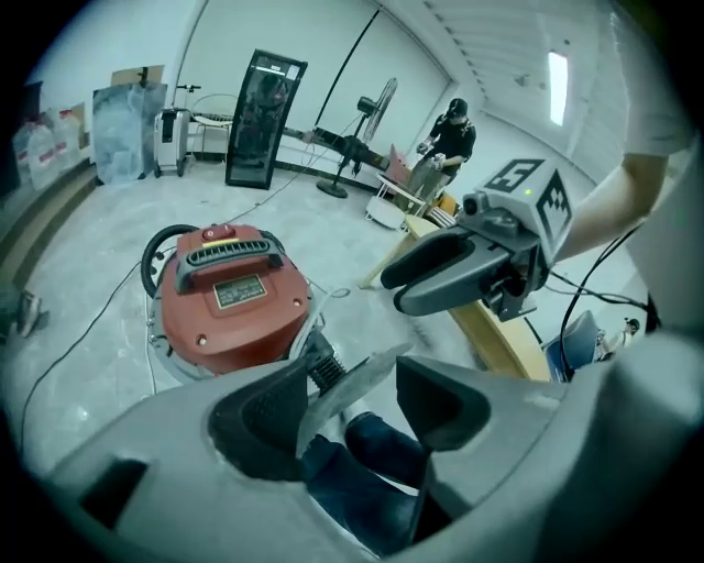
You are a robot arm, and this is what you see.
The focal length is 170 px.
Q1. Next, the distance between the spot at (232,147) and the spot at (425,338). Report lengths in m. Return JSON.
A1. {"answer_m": 1.897}

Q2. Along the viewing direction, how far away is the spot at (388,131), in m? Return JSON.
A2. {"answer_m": 2.211}

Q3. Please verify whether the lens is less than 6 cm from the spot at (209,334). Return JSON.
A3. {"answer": false}

